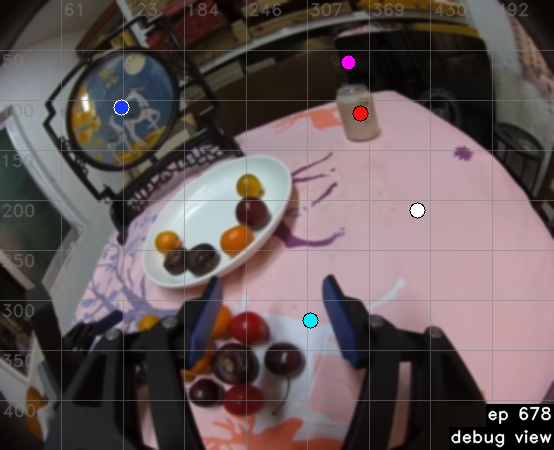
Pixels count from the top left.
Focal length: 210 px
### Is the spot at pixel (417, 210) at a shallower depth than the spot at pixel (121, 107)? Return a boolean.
true

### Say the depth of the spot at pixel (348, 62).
~72.6 cm

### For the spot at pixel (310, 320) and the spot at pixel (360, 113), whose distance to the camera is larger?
the spot at pixel (360, 113)

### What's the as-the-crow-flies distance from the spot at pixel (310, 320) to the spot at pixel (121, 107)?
~54.4 cm

